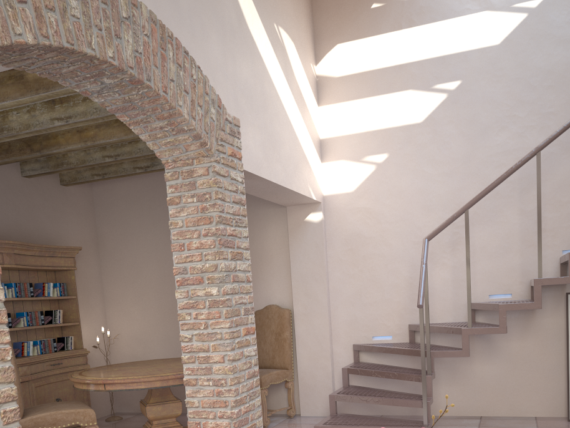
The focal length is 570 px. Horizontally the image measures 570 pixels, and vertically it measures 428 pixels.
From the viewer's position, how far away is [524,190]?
538cm

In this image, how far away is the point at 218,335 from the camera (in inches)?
150

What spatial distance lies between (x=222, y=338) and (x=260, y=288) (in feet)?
8.09

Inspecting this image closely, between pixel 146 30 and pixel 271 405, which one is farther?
pixel 271 405

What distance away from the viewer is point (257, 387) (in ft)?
13.4

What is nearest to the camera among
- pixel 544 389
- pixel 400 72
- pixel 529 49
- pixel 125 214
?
pixel 544 389

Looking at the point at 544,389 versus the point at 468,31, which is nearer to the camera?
the point at 544,389

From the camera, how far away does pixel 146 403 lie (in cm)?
491

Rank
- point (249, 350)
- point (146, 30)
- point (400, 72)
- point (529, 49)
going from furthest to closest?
point (400, 72) > point (529, 49) > point (249, 350) > point (146, 30)

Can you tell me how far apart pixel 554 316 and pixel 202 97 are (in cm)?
363

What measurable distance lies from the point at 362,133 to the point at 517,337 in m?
2.52

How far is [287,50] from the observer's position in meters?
5.53

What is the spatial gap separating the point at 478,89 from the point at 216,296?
3335mm

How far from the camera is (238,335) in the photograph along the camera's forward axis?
3.90m

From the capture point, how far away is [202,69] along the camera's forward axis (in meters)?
4.00

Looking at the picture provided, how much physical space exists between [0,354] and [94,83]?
168 cm

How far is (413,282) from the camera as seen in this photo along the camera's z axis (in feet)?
18.5

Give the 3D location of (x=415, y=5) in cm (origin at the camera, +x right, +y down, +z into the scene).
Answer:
(123, -188, 598)

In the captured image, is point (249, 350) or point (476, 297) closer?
point (249, 350)

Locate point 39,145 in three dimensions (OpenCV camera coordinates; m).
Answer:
(-2.18, -0.57, 5.48)

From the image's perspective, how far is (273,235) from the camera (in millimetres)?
6279

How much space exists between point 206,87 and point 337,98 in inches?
96.0

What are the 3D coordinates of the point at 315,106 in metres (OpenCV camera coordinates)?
(0.32, -1.03, 6.16)
